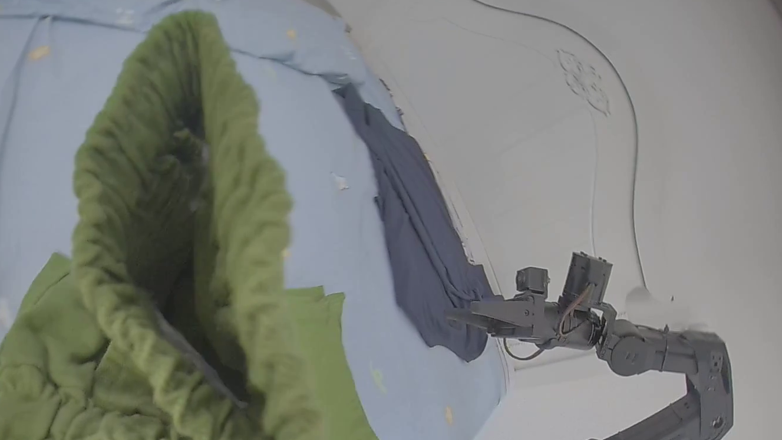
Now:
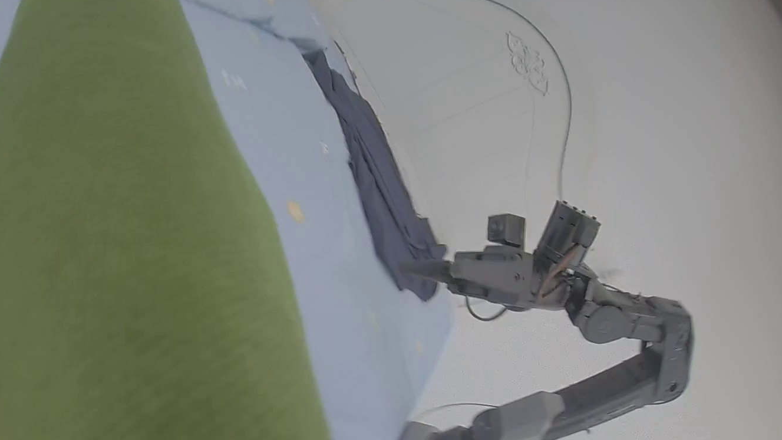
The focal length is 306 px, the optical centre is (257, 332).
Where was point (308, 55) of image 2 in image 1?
[338, 89]
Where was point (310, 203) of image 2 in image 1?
[304, 239]
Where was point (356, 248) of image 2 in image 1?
[367, 292]
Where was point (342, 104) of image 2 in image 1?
[376, 138]
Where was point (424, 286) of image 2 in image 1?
[467, 340]
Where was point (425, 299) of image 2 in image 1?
[468, 357]
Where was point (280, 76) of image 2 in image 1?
[295, 109]
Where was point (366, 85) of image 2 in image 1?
[414, 121]
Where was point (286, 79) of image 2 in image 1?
[302, 112]
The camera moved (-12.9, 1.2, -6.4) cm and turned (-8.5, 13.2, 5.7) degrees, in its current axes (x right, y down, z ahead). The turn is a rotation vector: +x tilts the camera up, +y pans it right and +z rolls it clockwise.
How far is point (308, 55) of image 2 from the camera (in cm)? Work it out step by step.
In image 1: (338, 89)
Lens distortion: too large to triangulate
Depth by eye ≈ 61.0 cm
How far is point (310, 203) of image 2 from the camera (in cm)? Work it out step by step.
In image 1: (304, 239)
Lens distortion: small
Without the rotation = (304, 239) rotated by (8.5, -13.2, -5.7) degrees = (221, 186)
Disparity in x = 221 - 310 = -89 px
Pixels from centre = 221 - 257 = -36 px
Depth = (focal length · move right - pixels from centre · move ahead) / disparity = (306 · (-12.9) - (-36) · (-6.4)) / (-89) = (-3947.4 - 230.4) / (-89) = -4177.8 / (-89) = 46.9 cm
